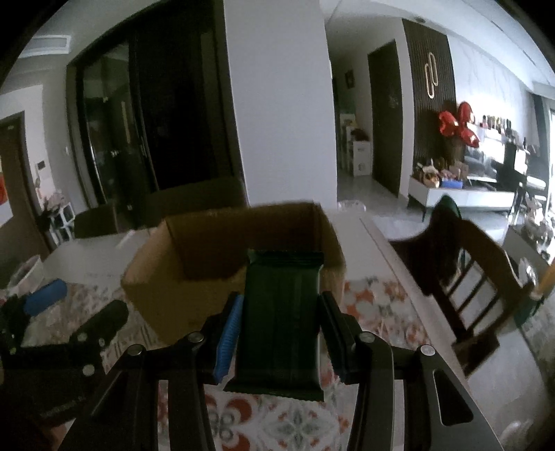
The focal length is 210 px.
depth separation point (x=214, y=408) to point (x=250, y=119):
93.7 centimetres
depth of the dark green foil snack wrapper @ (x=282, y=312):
11.5 centimetres
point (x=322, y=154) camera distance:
125.6 centimetres
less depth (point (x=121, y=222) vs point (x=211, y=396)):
point (x=211, y=396)
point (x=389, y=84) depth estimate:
197.2 centimetres
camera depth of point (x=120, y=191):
146.3 centimetres
